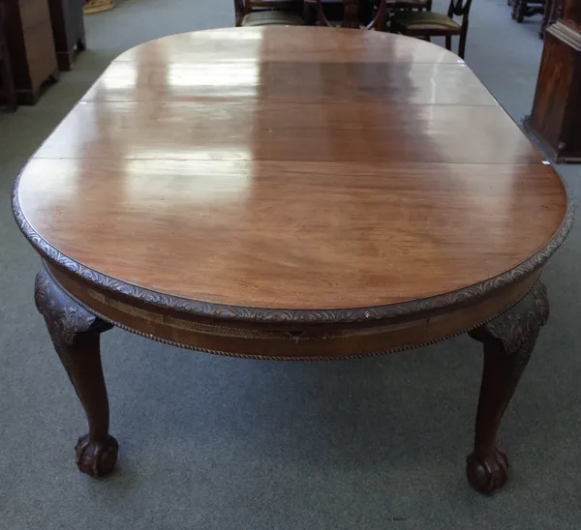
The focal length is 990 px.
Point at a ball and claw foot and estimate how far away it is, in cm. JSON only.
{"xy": [487, 472], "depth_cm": 240.8}
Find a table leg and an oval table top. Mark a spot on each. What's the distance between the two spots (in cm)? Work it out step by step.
Table leg: pixel (79, 369), depth ≈ 229.6 cm
Oval table top: pixel (292, 173), depth ≈ 238.1 cm
Gap across the image ≈ 68.1 cm
Depth gap = 238.1 − 229.6 = 8.5 cm
Straight-line distance = √(gap across the image² + depth gap²) = √(68.1² + 8.5²) = 68.6 cm
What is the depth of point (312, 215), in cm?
219.1
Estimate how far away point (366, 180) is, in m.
2.35
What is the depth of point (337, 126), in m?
2.67
